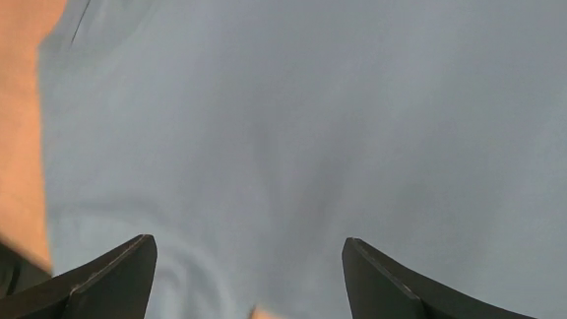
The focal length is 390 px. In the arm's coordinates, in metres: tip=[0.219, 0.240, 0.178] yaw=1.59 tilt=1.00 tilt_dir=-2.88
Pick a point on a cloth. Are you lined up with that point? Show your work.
Cloth: pixel (255, 116)
Spot straight below the gripper: (321, 239)
Gap right in the picture ≈ -0.054 m
Gap up in the picture ≈ 0.101 m
Picture right, in the arm's axes = (cos(yaw), sin(yaw)) = (cos(1.59), sin(1.59)) = (-0.019, 1.000)
Picture up, in the arm's axes = (-sin(yaw), cos(yaw)) = (-1.000, -0.019)
Move = gap right * picture right + gap up * picture up = -0.054 * (-0.019, 1.000) + 0.101 * (-1.000, -0.019) = (-0.100, -0.056) m
New position = tip + move = (0.219, 0.240) + (-0.100, -0.056) = (0.119, 0.184) m
Length of the move = sqrt((-0.100)^2 + (-0.056)^2) = 0.115 m
Lined up (within 0.02 m)? 0.115 >= 0.02, so no
